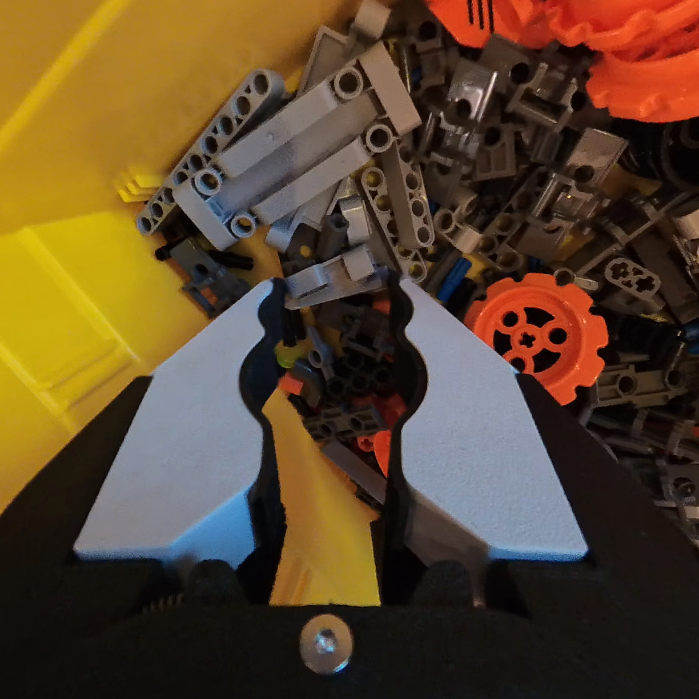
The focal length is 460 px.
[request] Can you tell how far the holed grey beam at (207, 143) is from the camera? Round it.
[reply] 13 cm
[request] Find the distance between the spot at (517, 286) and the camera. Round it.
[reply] 13 cm
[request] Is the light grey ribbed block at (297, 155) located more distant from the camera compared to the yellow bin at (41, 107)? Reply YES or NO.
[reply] YES
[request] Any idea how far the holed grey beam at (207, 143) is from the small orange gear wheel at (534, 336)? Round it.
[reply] 11 cm
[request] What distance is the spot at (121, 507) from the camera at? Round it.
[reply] 7 cm
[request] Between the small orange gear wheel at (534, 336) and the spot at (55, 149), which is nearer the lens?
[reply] The spot at (55, 149)
